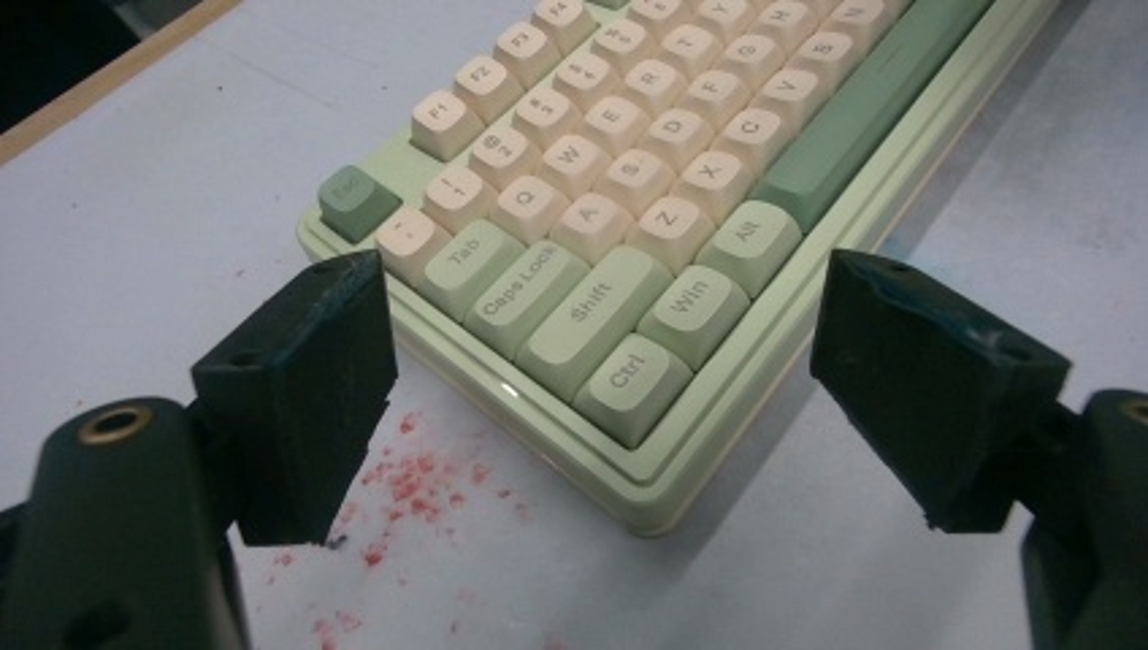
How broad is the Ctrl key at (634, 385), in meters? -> 0.017
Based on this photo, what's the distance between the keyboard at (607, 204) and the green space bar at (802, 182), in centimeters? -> 4.9
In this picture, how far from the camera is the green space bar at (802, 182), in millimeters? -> 146
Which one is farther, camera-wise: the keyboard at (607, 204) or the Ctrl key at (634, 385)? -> keyboard
